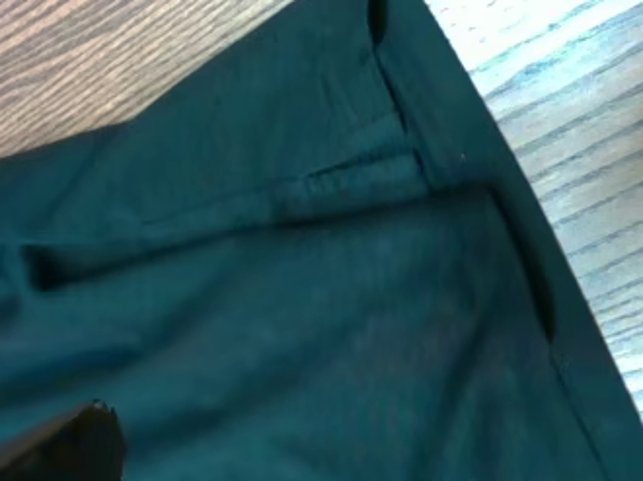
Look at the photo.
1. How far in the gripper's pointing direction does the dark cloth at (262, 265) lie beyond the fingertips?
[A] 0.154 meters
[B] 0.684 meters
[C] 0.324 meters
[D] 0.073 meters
A
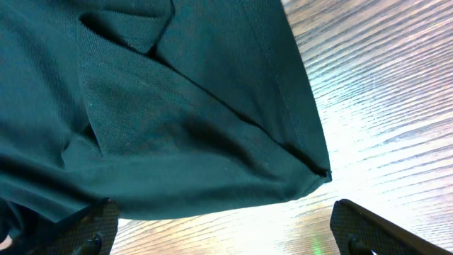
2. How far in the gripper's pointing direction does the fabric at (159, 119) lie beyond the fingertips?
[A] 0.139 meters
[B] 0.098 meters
B
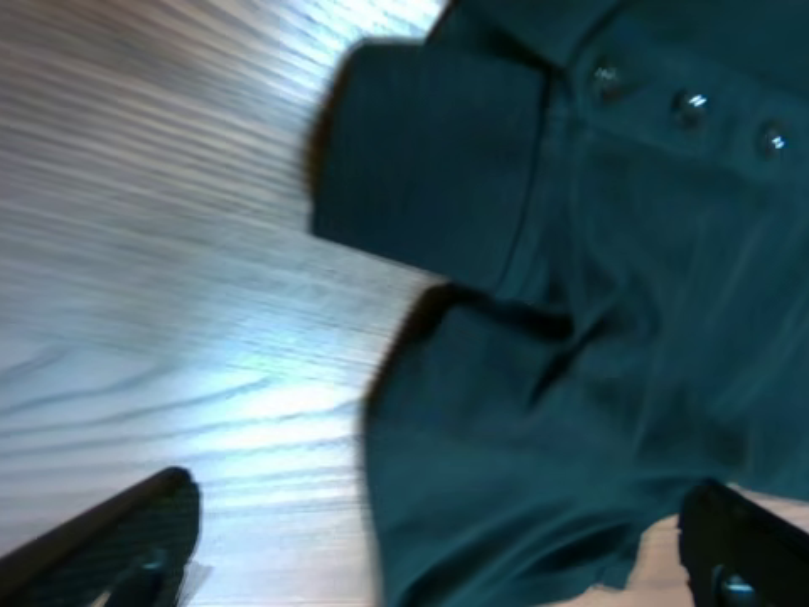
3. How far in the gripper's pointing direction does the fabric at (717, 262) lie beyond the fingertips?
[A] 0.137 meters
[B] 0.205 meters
A
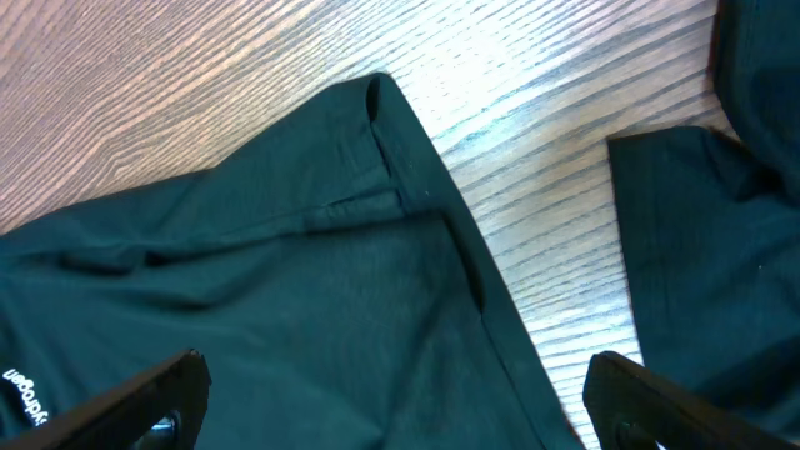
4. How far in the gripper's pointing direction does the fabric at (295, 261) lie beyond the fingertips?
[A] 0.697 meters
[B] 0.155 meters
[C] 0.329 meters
B
